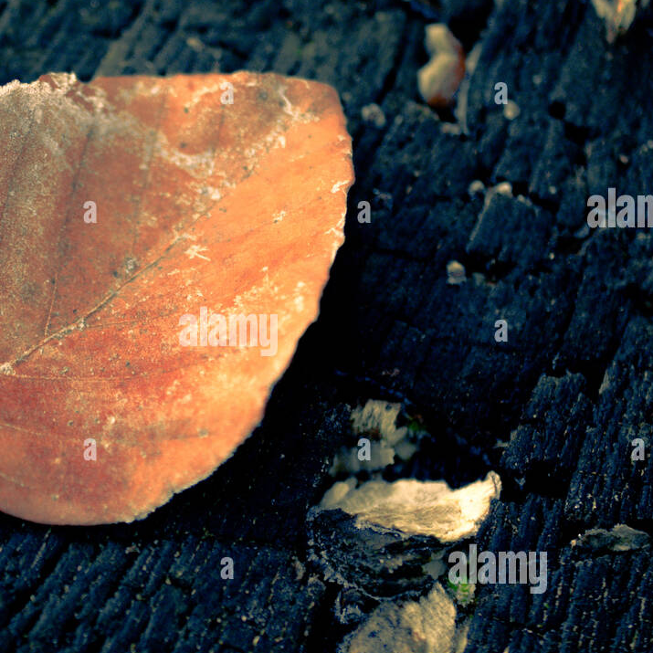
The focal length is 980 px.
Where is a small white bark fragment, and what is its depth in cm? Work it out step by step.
Position in the image: (416, 505)
Opposite edges: (321, 503), (488, 508)
Size in pixels = √((488 − 321)² + (508 − 503)²) = 167 px
Real size ≈ 1.7 cm
Distance = focal length × real size ÷ size in pixels = 980 × 1.7 ÷ 167 = 10.0 cm
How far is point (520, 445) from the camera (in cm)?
10.1
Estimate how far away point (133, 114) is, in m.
0.10
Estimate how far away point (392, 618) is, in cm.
9.5
